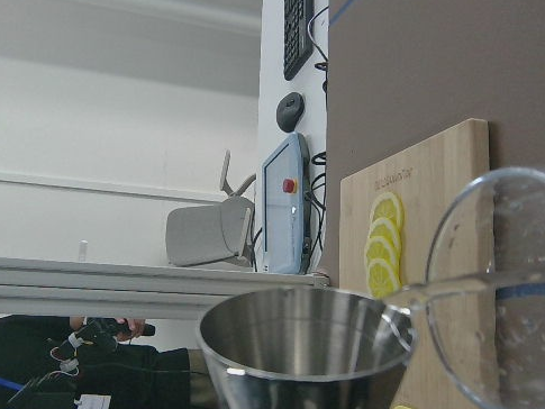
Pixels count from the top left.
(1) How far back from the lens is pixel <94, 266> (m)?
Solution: 0.588 m
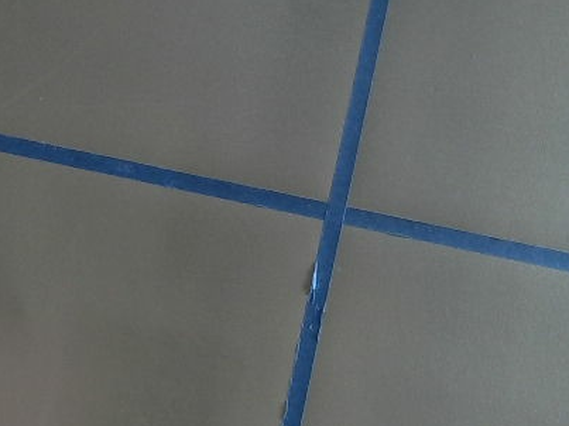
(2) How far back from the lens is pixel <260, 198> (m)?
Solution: 0.367 m
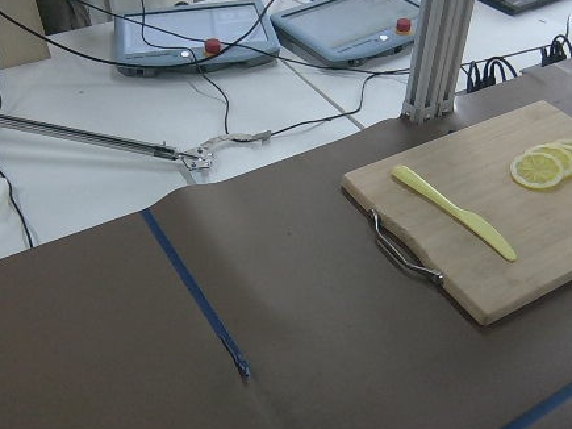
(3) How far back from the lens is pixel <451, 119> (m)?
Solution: 0.800 m
